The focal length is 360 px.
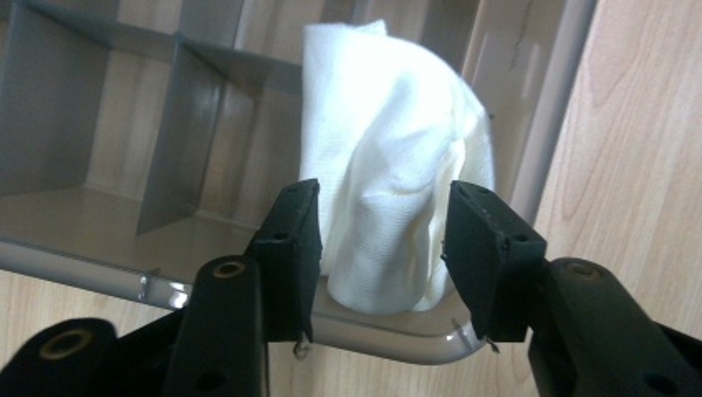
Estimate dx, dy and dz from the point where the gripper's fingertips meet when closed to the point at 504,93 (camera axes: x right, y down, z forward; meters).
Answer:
(0.045, -0.045, 0.015)

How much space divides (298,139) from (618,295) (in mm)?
146

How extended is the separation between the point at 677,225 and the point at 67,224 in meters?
0.28

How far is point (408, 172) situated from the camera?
0.323 ft

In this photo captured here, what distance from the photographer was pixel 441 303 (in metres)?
0.12

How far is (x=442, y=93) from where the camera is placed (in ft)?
0.34

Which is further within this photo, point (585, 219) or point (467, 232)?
point (585, 219)

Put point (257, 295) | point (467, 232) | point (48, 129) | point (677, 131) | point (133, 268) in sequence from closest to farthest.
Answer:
point (257, 295), point (467, 232), point (133, 268), point (48, 129), point (677, 131)

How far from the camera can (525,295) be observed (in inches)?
2.89

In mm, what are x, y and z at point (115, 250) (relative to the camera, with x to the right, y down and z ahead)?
(-76, 17, 115)

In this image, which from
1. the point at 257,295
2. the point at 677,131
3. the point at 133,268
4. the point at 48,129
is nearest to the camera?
the point at 257,295

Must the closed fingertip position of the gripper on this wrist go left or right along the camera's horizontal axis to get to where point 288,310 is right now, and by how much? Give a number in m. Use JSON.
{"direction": "left", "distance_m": 0.023}

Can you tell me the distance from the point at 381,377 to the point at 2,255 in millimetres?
166

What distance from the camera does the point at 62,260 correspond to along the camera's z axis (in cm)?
10.4

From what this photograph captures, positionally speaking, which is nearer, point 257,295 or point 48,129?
point 257,295

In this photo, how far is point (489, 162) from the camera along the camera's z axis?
0.11 m

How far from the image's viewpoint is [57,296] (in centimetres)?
18.7

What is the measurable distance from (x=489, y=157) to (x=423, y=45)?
9.3 cm

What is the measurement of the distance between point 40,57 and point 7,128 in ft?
0.10

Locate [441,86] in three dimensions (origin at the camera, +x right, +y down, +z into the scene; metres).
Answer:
(0.026, -0.032, 0.102)

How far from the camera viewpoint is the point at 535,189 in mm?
103

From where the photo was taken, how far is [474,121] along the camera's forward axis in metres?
0.12

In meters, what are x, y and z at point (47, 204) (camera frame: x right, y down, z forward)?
(-0.122, 0.002, 0.143)

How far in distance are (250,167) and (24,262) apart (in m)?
0.10

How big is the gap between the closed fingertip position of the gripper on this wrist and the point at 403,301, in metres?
0.03

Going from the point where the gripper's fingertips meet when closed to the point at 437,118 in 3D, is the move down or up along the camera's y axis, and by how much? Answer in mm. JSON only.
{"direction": "up", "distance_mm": 33}
